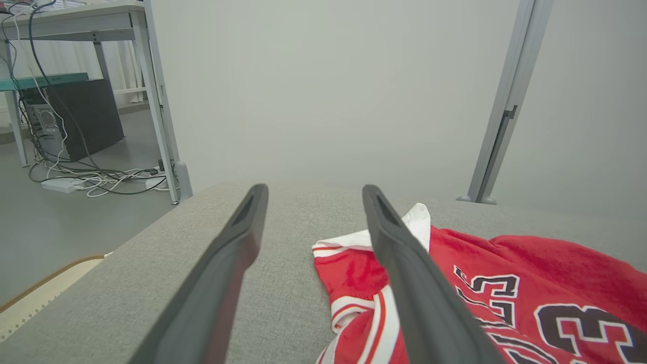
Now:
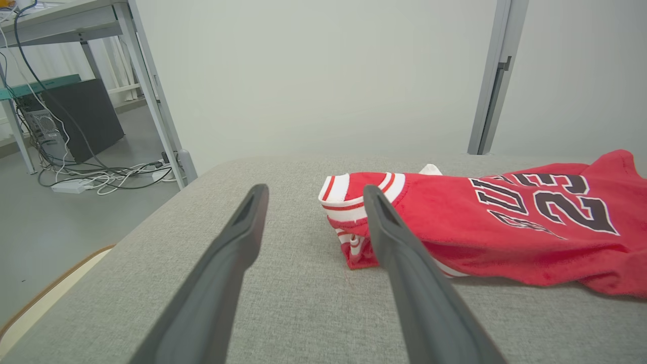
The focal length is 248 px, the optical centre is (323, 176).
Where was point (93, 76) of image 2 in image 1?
[101, 76]
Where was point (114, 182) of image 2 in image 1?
[106, 185]
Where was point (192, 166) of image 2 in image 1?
[187, 180]
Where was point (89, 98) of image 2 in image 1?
[94, 97]
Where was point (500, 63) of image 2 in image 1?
[506, 111]
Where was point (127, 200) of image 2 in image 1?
[115, 205]
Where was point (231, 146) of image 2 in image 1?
[230, 163]
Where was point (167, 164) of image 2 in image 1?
[162, 172]
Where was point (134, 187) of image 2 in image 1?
[126, 192]
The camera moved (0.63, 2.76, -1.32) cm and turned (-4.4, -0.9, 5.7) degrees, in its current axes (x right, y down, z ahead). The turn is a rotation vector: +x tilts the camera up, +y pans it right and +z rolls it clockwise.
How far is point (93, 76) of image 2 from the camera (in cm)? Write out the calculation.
In image 1: (101, 76)
Lens distortion: too large to triangulate
Estimated depth ≈ 157.5 cm
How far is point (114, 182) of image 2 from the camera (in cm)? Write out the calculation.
In image 1: (106, 185)
Lens distortion: too large to triangulate
Estimated depth ≈ 125.3 cm
